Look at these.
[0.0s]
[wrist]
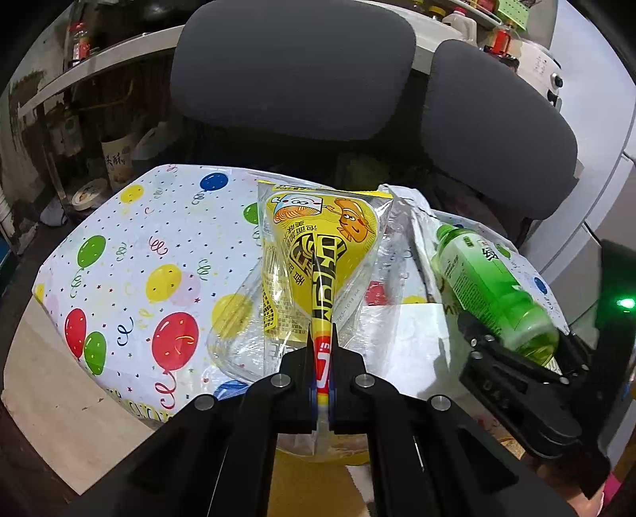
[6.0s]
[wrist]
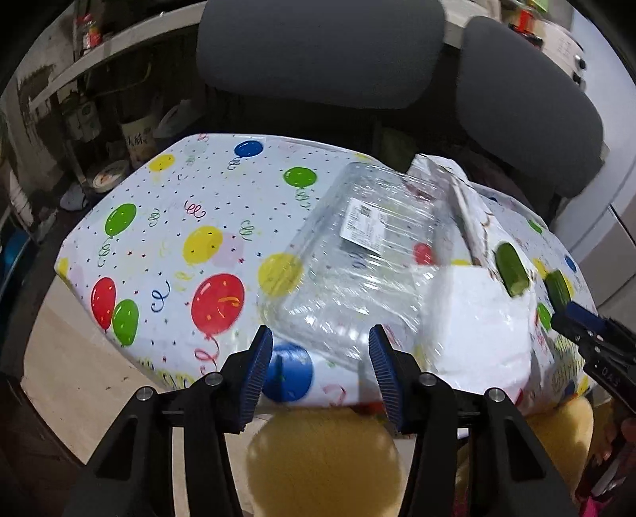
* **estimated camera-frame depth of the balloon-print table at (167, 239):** 21 centimetres
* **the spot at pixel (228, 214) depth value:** 24 centimetres
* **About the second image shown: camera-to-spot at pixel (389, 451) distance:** 15 centimetres
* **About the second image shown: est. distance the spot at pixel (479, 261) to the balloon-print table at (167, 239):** 32 centimetres
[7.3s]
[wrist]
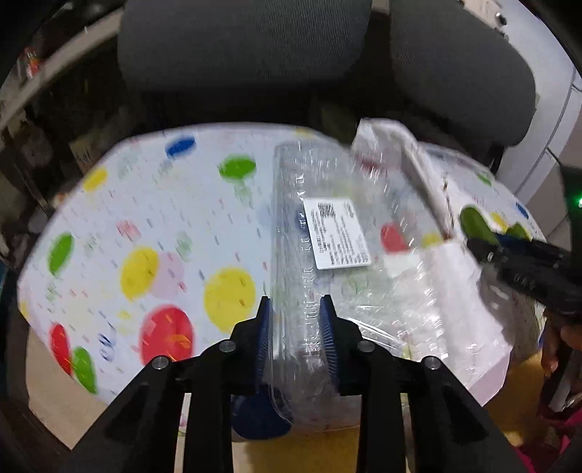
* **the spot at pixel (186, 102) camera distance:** 29 centimetres
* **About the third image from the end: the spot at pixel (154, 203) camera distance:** 28 centimetres
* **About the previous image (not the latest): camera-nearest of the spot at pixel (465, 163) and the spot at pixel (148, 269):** The spot at pixel (148, 269)
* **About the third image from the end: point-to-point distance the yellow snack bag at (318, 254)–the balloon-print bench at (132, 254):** 24 centimetres
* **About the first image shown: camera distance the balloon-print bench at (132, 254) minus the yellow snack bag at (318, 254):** 10 centimetres
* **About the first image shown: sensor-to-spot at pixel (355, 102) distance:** 30 centimetres
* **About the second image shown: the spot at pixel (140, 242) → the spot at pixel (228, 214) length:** 10 centimetres
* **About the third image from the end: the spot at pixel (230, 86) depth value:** 29 centimetres
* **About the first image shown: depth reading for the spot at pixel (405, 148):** 36 centimetres
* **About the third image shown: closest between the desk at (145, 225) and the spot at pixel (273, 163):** The desk at (145, 225)
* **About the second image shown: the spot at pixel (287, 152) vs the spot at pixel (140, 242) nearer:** The spot at pixel (140, 242)
